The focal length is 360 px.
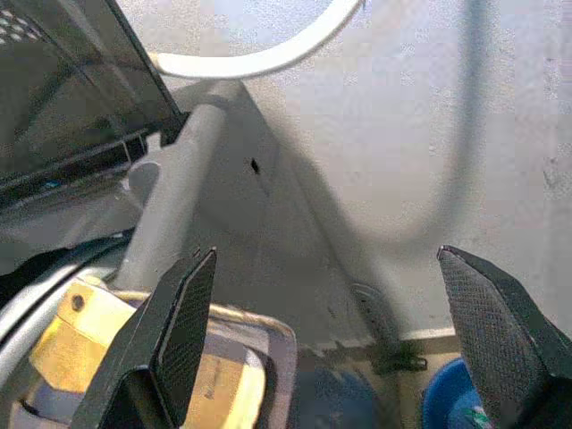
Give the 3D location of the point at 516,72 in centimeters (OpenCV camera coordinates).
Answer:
(25.6, -15.3, 39.9)

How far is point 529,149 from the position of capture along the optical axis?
0.452m

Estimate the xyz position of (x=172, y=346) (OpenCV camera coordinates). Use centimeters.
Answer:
(-2.4, 2.9, 7.6)

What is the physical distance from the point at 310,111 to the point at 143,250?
318mm

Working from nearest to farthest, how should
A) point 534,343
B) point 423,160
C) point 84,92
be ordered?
point 534,343 → point 84,92 → point 423,160

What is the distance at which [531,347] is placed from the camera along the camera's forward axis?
70mm

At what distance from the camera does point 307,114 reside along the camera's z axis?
0.469 m

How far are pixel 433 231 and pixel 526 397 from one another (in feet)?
1.742

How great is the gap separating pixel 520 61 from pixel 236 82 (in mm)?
309

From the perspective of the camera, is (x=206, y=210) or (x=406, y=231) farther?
(x=406, y=231)

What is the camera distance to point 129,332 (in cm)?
7.6

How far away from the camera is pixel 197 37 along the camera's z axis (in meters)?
0.410

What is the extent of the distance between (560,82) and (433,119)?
132 mm

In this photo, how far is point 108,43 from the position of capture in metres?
0.302

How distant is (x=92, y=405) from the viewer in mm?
64

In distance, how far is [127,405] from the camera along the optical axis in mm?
66

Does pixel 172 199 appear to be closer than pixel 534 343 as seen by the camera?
No
